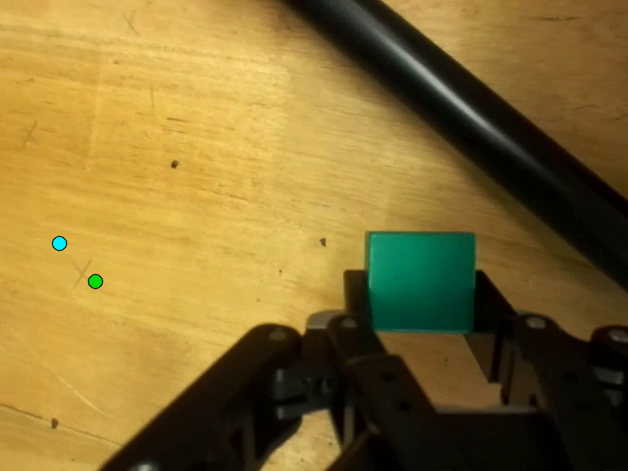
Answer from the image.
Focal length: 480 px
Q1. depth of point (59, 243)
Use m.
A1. It's about 0.275 m away.

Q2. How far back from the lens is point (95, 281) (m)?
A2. Looks like 0.273 m.

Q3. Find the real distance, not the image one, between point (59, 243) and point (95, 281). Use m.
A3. I get 0.030 m.

